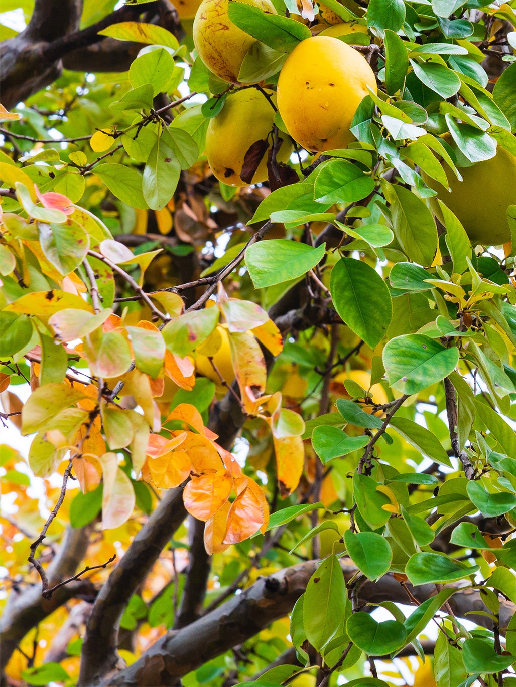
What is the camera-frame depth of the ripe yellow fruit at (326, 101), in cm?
339.8
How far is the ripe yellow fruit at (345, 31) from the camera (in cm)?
348.3
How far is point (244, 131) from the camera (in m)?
3.53
